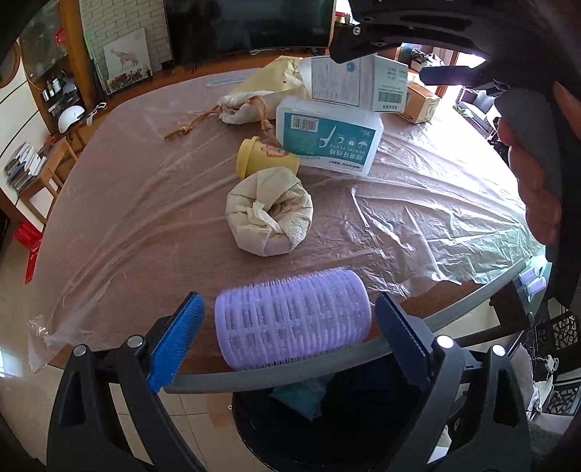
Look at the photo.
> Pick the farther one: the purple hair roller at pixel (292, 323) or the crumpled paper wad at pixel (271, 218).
the crumpled paper wad
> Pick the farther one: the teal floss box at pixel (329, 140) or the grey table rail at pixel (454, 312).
the teal floss box
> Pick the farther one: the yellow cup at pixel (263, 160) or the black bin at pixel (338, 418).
the black bin
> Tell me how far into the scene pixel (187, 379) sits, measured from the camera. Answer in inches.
The camera is 3.2 inches from pixel (187, 379).
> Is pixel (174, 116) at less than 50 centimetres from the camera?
Yes
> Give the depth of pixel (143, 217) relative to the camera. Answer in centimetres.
It's 15.0 centimetres away.
